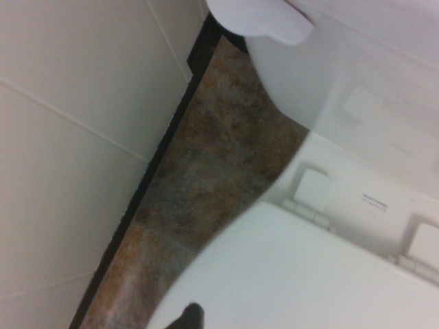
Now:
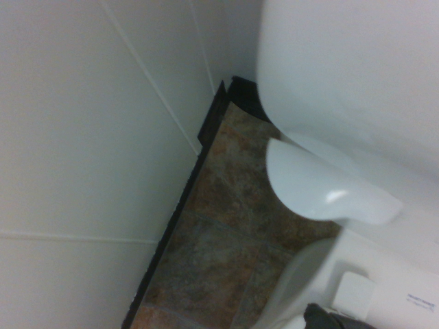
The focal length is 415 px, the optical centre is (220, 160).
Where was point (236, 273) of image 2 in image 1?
[222, 200]
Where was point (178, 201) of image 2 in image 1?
[168, 127]
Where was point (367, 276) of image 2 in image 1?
[326, 174]
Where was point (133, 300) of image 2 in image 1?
[123, 215]
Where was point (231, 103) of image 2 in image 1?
[223, 36]
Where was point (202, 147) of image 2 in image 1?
[192, 74]
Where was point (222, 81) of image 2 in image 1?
hidden
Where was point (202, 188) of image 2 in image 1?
[192, 120]
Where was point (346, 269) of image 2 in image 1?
[307, 167]
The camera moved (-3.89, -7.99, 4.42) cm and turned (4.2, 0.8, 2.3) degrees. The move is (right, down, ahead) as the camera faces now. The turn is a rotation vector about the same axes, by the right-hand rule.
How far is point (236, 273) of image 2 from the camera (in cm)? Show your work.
Same point in image 1: (222, 200)
Lens distortion: small
With the camera's turn undone = (222, 200) rotated by (-4.2, -0.8, -2.3) degrees = (218, 231)
Parallax in y = 231 - 273 = -42 px
Pixels from centre = 231 - 160 = 71 px
Depth = (focal length * move down - pixels from centre * move ahead) / parallax = (415 * (-7.99) - 71 * 4.42) / (-42) = (-3315.85 - 313.82) / (-42) = -3629.67 / (-42) = 86.4 cm
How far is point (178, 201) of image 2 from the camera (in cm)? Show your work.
Same point in image 1: (168, 127)
Lens distortion: small
With the camera's turn undone = (168, 127) rotated by (-4.2, -0.8, -2.3) degrees = (162, 160)
Parallax in y = 160 - 201 = -41 px
Pixels from centre = 160 - 160 = 0 px
Depth = (focal length * move down - pixels from centre * move ahead) / parallax = (415 * (-7.99) - 0 * 4.42) / (-41) = (-3315.85 - 0) / (-41) = -3315.85 / (-41) = 80.9 cm
